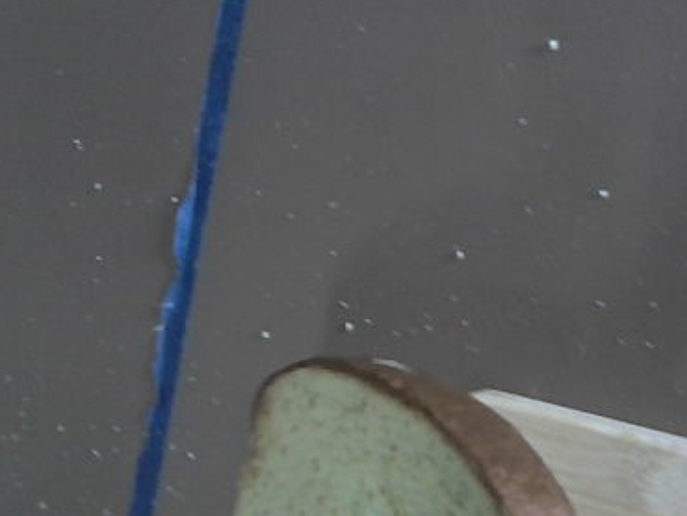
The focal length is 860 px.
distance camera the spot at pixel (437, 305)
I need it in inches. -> 9.7 inches
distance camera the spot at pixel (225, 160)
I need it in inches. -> 11.3 inches
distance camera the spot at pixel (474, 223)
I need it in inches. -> 9.5 inches
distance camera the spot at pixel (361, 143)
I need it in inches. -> 10.3 inches
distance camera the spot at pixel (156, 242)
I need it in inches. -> 11.8 inches
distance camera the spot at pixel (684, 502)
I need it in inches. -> 7.6 inches
